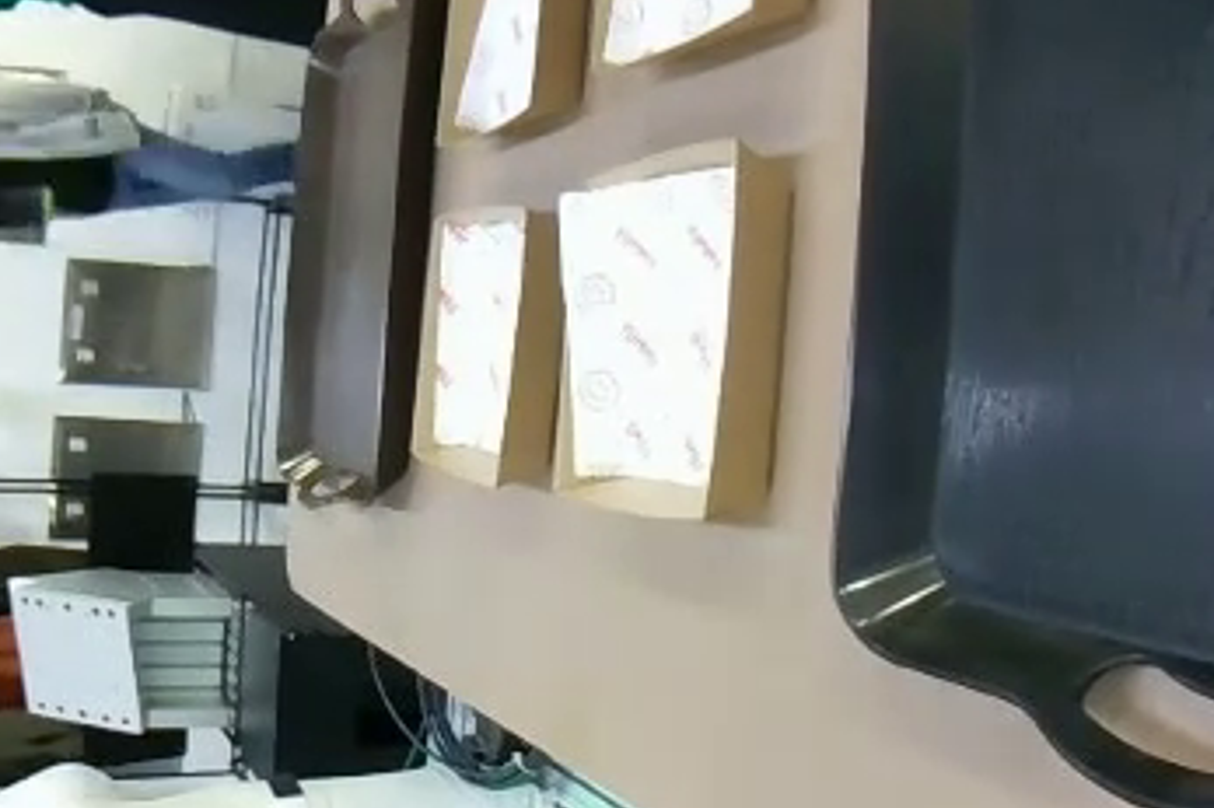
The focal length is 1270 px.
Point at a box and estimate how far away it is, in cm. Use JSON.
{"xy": [676, 285], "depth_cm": 51.5}
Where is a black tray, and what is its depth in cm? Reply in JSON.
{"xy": [372, 64], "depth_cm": 93.4}
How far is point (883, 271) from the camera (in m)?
0.388
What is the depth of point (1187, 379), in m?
0.302
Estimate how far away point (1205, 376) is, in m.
0.296
